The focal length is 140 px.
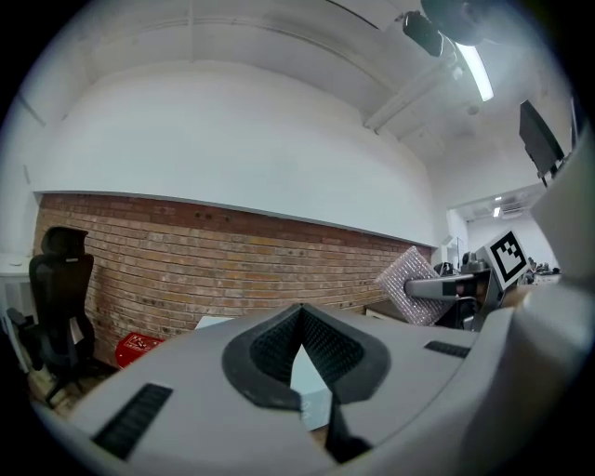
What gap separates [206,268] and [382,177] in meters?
1.769

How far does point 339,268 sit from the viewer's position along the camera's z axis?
110.9 cm

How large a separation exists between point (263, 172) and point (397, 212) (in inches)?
54.91

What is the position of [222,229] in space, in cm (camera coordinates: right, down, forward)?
(-47.4, -5.2, 81.6)

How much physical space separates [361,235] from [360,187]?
0.442 m

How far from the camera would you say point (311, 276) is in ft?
3.295

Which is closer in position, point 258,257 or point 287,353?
point 287,353

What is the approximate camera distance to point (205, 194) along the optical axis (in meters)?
0.671

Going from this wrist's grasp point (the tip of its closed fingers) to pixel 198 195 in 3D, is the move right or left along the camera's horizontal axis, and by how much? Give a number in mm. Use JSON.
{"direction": "left", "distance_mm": 553}

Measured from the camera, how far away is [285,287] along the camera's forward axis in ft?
3.021

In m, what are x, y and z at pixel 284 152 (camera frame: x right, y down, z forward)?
(-0.098, -0.597, 0.883)

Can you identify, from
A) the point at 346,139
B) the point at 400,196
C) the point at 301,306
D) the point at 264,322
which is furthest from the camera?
the point at 400,196

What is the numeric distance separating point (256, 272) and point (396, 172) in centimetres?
192.9

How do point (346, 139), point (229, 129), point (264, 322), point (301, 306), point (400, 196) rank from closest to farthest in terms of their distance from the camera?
point (264, 322) → point (301, 306) → point (229, 129) → point (346, 139) → point (400, 196)

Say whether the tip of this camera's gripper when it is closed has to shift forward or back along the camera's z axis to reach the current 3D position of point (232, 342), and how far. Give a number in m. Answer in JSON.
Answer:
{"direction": "back", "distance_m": 0.055}

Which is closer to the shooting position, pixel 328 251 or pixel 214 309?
pixel 214 309

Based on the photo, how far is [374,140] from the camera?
1375 mm

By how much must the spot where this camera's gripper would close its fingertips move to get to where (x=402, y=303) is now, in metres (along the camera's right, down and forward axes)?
(0.156, 0.051, 0.069)

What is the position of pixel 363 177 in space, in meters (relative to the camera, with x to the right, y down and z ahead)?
(0.598, -0.558, 1.163)

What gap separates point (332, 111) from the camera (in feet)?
3.848

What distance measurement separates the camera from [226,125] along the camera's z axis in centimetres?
74.4

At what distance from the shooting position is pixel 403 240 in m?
1.375

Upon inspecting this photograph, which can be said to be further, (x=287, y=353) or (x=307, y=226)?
(x=307, y=226)

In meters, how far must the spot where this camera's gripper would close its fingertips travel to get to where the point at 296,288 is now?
0.892

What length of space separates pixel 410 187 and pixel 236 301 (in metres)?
2.352

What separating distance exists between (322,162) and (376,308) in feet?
4.331

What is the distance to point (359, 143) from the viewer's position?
123.6 cm
